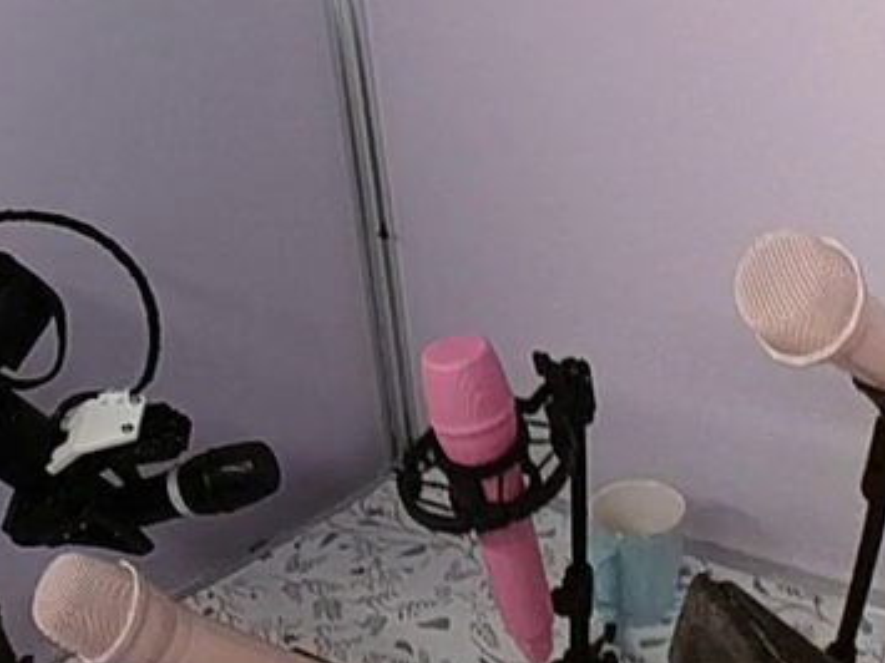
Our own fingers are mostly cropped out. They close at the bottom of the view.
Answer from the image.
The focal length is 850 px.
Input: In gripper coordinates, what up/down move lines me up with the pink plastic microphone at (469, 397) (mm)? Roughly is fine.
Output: 164 mm down
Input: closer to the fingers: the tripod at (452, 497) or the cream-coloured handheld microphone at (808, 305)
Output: the cream-coloured handheld microphone
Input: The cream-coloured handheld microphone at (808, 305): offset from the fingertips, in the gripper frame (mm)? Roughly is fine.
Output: 167 mm right, then 57 mm down, then 166 mm forward
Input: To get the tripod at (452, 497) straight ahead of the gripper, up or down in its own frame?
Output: down
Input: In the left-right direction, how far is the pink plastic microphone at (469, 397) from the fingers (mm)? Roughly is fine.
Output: 64 mm right
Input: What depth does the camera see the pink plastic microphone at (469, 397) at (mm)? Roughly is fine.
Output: 401 mm
